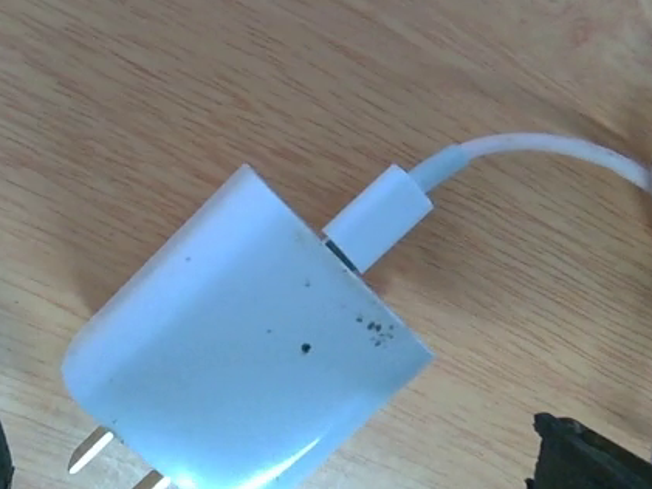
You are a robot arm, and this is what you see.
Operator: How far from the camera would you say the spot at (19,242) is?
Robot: Roughly 10.3 cm.
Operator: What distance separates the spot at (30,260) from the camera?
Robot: Roughly 10.4 cm.
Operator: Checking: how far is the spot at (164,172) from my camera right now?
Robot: Roughly 10.6 cm.
